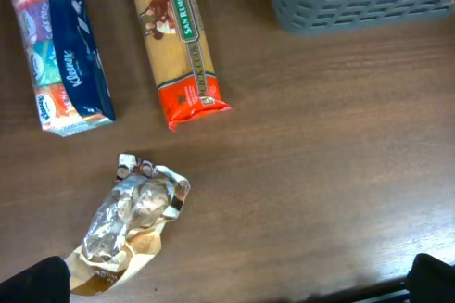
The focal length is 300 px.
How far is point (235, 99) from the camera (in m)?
0.436
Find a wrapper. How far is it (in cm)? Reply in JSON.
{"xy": [142, 204], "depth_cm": 36.2}
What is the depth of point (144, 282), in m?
0.406
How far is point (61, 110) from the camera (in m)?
0.359
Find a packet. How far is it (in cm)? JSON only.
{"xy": [187, 86], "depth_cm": 39.4}
